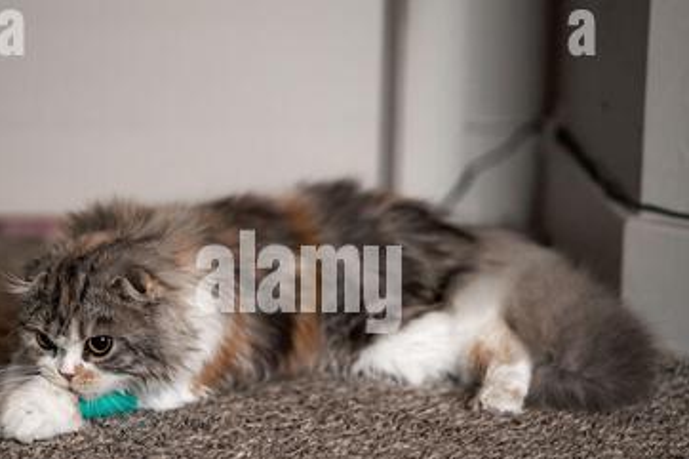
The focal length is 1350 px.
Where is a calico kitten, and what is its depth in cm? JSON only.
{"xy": [208, 347], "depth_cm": 88.9}
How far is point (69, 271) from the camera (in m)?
0.859
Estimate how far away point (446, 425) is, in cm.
84.5
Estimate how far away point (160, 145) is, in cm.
128.9
